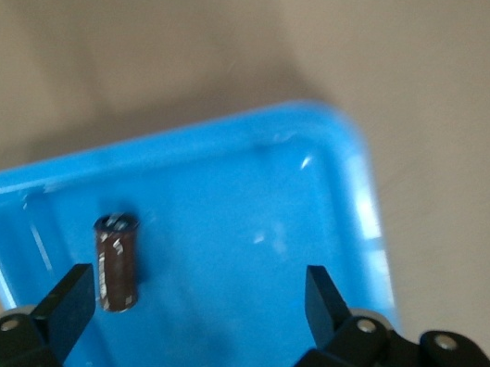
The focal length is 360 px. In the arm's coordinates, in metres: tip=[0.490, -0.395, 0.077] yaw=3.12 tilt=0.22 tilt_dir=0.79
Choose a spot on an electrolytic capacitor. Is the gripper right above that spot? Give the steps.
Electrolytic capacitor: at (116, 263)
Going straight down, the gripper lands at: (225, 213)
Gap right in the image ~ -0.071 m
Gap up in the image ~ -0.031 m
Image right, in the arm's axes = (cos(yaw), sin(yaw)) = (cos(3.12), sin(3.12)) = (-1.000, 0.022)
Image up, in the arm's axes = (-sin(yaw), cos(yaw)) = (-0.022, -1.000)
Move = gap right * image right + gap up * image up = -0.071 * (-1.000, 0.022) + (-0.031) * (-0.022, -1.000) = (0.072, 0.029) m
Goal = tip + move = (0.490, -0.395) + (0.072, 0.029) = (0.562, -0.366) m
Distance to move = sqrt(0.072**2 + 0.029**2) = 0.078 m
Lined up (within 0.02 m)? 0.078 >= 0.02, so no
